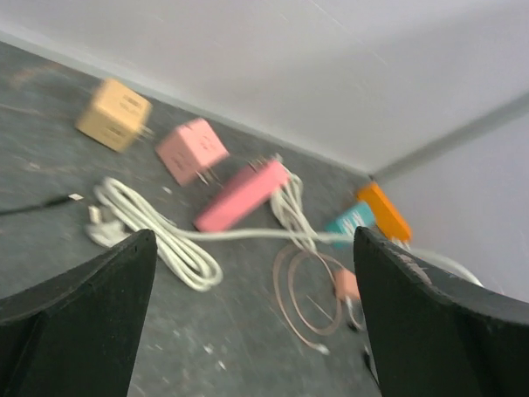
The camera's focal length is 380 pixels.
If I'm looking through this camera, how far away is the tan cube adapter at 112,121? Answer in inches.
16.6 in, roughly.

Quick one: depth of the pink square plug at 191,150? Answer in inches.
It's roughly 18.7 in from the lens.

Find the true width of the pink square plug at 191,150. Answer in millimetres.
It measures about 78 mm.

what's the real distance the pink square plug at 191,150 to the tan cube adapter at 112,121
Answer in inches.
I'd say 3.9 in.

